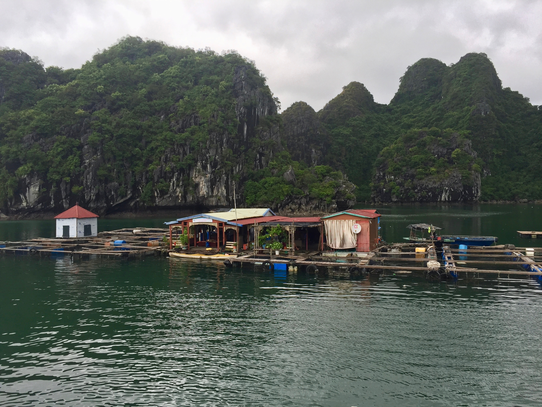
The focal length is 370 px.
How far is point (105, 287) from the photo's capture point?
21.4m

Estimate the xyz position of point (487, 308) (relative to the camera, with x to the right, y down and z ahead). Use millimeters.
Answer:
(9595, 4645, 16297)

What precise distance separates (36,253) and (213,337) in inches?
1122

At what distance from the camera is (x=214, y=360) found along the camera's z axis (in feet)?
37.9

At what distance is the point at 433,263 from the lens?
2312 cm

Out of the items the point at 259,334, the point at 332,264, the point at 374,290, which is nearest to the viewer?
the point at 259,334

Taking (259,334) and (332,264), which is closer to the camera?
(259,334)

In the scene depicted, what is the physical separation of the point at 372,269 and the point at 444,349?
1243cm

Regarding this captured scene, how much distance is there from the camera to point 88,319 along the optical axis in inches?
613

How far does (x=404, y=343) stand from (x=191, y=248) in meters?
23.6

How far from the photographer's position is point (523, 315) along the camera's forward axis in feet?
49.9

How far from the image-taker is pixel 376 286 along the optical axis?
68.2 feet

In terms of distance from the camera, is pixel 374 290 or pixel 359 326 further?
pixel 374 290

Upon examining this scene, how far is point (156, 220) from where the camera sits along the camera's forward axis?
2906 inches

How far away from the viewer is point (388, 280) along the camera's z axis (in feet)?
73.5

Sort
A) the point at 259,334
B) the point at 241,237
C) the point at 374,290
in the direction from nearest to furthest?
the point at 259,334
the point at 374,290
the point at 241,237

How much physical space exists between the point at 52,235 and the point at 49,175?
129 ft

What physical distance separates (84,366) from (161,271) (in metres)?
14.8

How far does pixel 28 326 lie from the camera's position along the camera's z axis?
14.8m

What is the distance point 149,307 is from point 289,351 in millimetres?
8117

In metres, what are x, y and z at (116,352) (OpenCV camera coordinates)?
(-5.11, 4.92, 12.19)

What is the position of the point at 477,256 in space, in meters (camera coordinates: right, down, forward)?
(16.64, 4.28, 29.64)
